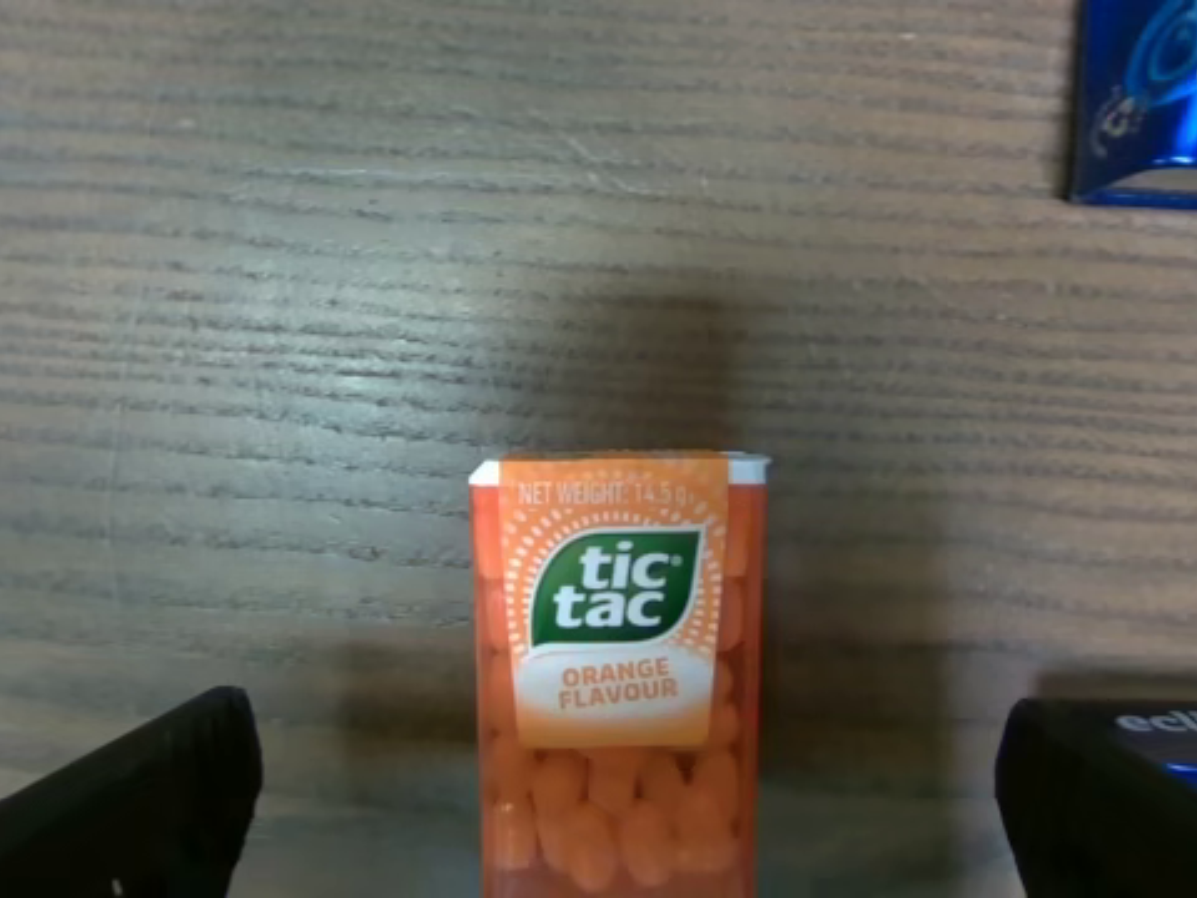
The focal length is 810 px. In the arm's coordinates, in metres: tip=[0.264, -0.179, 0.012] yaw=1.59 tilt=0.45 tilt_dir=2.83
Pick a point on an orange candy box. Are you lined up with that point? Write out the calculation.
Orange candy box: at (624, 687)
Spot straight below the gripper: (608, 732)
Offset right in the image ≈ 0.002 m
Offset up in the image ≈ 0.006 m
Image right, in the arm's axes = (cos(yaw), sin(yaw)) = (cos(1.59), sin(1.59)) = (-0.019, 1.000)
Image up, in the arm's axes = (-sin(yaw), cos(yaw)) = (-1.000, -0.019)
Move = offset right · image right + offset up · image up = 0.002 · (-0.019, 1.000) + 0.006 · (-1.000, -0.019) = (-0.006, 0.002) m
Target = tip + move = (0.264, -0.179) + (-0.006, 0.002) = (0.258, -0.177) m
Length of the move = √((-0.006)² + 0.002²) = 0.006 m
Lined up (within 0.02 m)? 0.006 < 0.02, so yes
